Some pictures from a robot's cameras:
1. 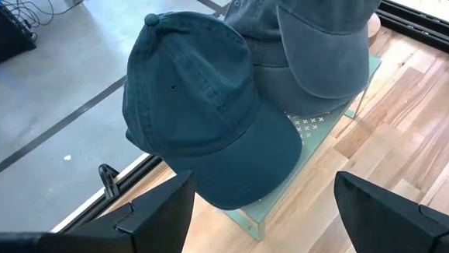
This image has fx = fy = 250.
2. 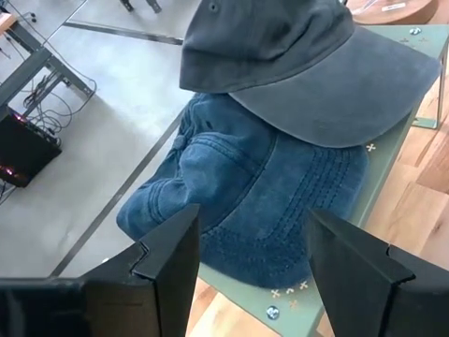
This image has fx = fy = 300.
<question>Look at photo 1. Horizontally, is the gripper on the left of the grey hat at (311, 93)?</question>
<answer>Yes.</answer>
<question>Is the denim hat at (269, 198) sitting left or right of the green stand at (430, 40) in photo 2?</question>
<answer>Left.</answer>
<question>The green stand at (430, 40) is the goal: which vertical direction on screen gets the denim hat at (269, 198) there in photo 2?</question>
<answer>Up.</answer>
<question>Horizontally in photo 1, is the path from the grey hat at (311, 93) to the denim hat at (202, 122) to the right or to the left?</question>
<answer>Left.</answer>
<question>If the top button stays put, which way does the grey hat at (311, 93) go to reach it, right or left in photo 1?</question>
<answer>Left.</answer>
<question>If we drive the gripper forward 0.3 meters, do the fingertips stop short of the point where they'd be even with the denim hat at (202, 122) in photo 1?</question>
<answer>No.</answer>
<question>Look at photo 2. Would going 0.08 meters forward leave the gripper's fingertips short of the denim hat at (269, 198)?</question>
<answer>Yes.</answer>
